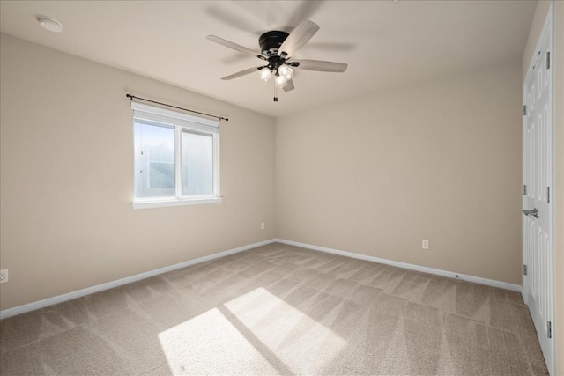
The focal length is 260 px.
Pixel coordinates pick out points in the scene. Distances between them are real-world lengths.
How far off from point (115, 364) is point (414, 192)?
3560 mm

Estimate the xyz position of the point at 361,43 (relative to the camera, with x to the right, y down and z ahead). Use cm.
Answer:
(76, -137, 242)

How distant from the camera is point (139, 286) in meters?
2.95

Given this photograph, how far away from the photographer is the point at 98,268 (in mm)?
2828

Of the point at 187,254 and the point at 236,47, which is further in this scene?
the point at 187,254

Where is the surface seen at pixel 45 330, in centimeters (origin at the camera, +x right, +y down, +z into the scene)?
(-193, 117, 208)

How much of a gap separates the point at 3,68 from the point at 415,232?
4.74 metres

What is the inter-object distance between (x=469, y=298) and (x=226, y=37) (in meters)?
3.49

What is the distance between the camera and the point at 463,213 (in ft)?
10.2

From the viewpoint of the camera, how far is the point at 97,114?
2.81 m

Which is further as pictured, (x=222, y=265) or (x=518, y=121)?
(x=222, y=265)

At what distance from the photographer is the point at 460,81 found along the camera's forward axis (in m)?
3.08

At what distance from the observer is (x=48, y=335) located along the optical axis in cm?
201

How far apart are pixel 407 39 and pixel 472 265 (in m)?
2.64

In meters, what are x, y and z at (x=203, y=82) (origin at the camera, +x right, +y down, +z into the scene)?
(-1.03, -1.38, 3.33)

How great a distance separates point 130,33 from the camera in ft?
7.43

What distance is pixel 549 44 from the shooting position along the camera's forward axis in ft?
5.24

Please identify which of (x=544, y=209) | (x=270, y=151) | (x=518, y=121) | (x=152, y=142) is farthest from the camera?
(x=270, y=151)

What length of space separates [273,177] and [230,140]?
1.24 m

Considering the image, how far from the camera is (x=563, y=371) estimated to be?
1.25m

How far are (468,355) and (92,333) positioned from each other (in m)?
2.82

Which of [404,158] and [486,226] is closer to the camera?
[486,226]

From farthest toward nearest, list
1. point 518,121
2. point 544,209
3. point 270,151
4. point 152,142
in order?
point 270,151, point 152,142, point 518,121, point 544,209
